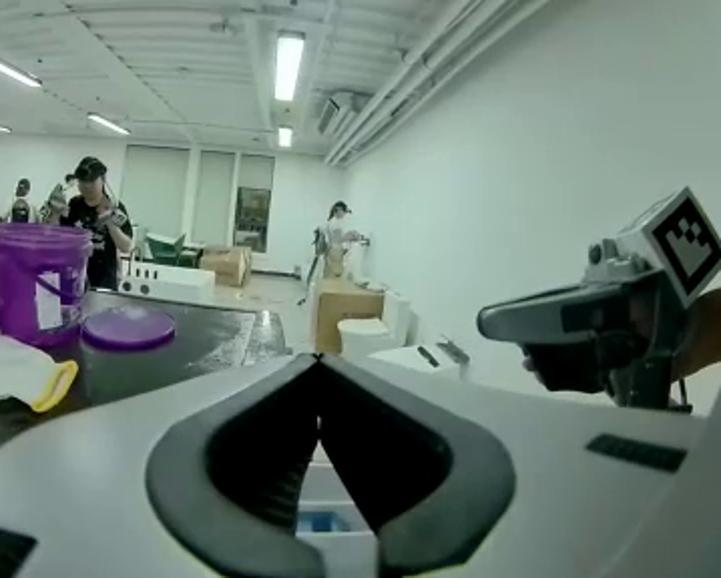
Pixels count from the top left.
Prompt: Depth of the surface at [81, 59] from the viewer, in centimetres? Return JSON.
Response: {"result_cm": 180.8}

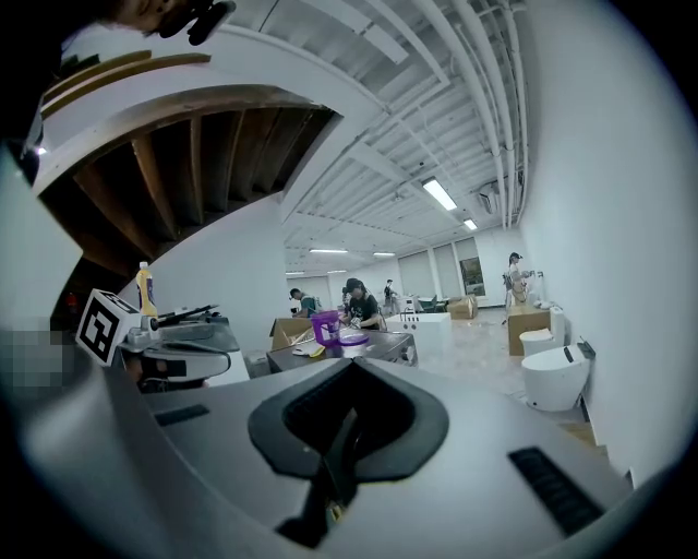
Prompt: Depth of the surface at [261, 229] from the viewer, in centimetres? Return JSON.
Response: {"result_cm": 177.0}

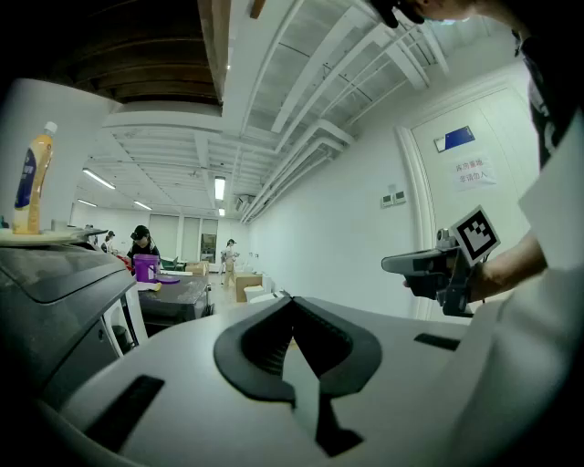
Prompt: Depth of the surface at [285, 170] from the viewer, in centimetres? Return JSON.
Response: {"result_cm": 205.7}

